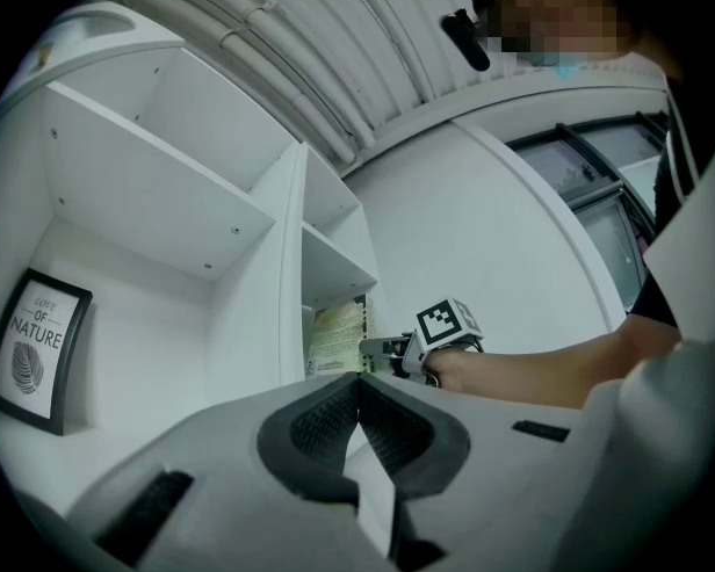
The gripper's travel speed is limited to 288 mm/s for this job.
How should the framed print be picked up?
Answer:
Grip it firmly by the edge of its frame and avoid pressing on the front.
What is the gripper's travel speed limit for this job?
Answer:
288 mm/s
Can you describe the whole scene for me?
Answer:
A gripper with dark ridged fingers is in front of white shelving under a white ceiling with exposed pipes. A person's arm reaches in from the right, and near the hand there is a second device carrying a white cube with a black-and-white marker. Windows with dark frames are visible on the right.
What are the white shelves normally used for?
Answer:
They are used for storing and displaying things.
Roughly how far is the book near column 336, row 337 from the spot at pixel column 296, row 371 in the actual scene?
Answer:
25.1 centimetres.
